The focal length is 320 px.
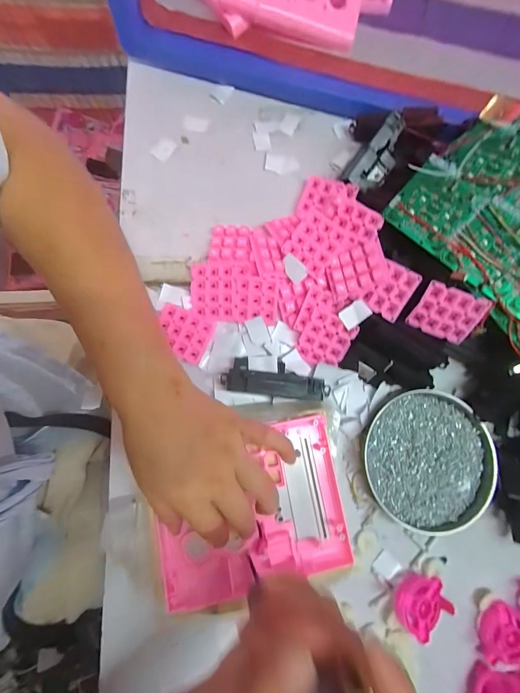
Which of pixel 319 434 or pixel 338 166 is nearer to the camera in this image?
pixel 319 434

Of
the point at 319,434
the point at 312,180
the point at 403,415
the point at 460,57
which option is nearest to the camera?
the point at 319,434

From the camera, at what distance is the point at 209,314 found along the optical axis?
34.0 cm

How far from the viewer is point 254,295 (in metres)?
0.338

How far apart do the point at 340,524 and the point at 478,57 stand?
59.5 cm

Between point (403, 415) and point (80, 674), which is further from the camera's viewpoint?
point (80, 674)

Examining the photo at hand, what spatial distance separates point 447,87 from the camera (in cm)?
38.9

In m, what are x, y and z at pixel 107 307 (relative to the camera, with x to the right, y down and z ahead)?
(-0.108, -0.027, 0.225)

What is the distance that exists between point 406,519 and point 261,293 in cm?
26.7

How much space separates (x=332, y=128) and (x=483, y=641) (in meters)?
0.592

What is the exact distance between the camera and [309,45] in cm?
38.9

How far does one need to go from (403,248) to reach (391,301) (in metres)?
0.066

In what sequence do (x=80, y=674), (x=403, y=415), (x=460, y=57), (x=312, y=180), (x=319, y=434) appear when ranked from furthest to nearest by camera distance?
1. (x=80, y=674)
2. (x=460, y=57)
3. (x=312, y=180)
4. (x=403, y=415)
5. (x=319, y=434)

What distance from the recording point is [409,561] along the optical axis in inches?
12.64

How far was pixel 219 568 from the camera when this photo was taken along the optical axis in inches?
10.77

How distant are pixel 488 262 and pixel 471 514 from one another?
0.252 meters

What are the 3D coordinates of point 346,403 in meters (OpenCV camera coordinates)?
(0.093, 0.061, 0.341)

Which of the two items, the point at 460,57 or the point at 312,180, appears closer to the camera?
the point at 312,180

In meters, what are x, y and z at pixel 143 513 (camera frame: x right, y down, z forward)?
(-0.100, 0.144, 0.271)

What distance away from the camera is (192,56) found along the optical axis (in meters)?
0.389

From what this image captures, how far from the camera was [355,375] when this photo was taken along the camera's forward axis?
34.1 centimetres

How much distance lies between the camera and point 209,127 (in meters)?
0.394

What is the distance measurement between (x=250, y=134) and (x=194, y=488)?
40.3cm
